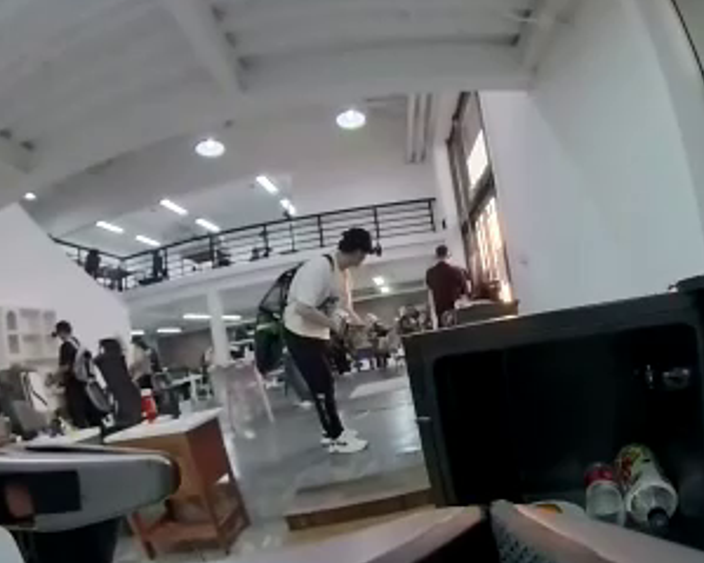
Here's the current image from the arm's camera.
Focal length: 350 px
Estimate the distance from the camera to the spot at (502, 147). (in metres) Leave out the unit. 3.15
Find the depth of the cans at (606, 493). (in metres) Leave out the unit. 0.43
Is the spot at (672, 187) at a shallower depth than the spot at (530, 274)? Yes.
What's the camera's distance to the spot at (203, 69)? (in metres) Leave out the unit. 2.46
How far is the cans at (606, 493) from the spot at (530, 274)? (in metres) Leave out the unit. 2.66
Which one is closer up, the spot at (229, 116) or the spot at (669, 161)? spot at (669, 161)
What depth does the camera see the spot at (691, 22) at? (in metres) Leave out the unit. 0.97
